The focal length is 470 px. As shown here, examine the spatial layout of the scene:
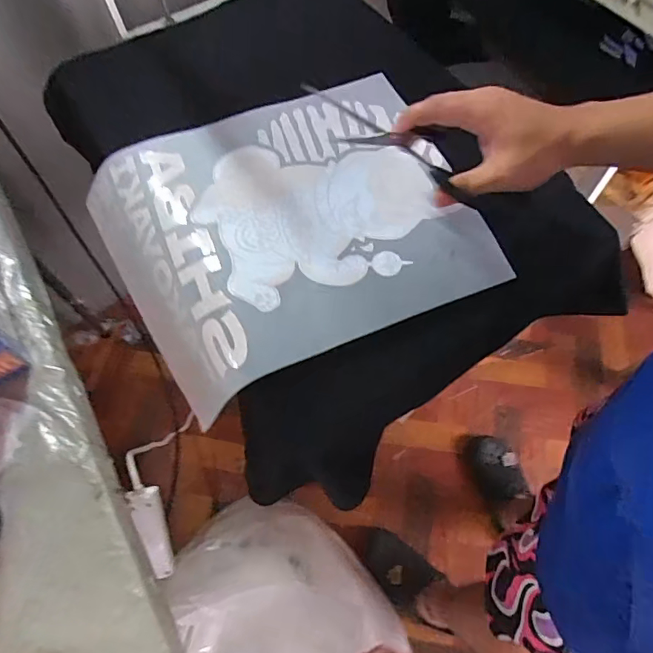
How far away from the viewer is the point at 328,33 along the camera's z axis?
0.701 meters

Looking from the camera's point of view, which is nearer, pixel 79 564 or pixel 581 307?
pixel 79 564

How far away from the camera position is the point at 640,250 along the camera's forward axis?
140.3 centimetres

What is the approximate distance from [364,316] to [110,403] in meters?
1.078

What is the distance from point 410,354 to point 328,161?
0.755 feet

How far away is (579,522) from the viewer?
446mm

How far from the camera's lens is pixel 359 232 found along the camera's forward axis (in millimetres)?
475

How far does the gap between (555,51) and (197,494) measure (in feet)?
3.922

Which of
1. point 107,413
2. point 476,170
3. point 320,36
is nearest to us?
point 476,170

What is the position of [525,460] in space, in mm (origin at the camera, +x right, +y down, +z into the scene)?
(524, 353, 1249)

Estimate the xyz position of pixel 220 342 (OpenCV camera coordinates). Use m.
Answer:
(-0.096, 0.014, 0.430)

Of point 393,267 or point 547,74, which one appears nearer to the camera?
point 393,267

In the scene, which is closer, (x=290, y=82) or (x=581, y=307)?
(x=581, y=307)

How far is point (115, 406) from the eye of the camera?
4.200 ft

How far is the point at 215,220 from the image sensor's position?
1.587 feet

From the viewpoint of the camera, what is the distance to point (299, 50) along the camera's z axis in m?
0.715

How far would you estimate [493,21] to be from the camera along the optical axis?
2.335 feet

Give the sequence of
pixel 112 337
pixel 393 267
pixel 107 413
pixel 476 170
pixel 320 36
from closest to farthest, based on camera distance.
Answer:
pixel 476 170
pixel 393 267
pixel 320 36
pixel 107 413
pixel 112 337

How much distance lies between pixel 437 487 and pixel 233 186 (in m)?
0.990

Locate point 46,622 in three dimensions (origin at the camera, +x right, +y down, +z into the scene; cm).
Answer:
(-26.4, 27.8, 45.3)

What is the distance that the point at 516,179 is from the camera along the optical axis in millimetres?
371

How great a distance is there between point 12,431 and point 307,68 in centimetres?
63.9

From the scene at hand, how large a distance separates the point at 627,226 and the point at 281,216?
1281 mm
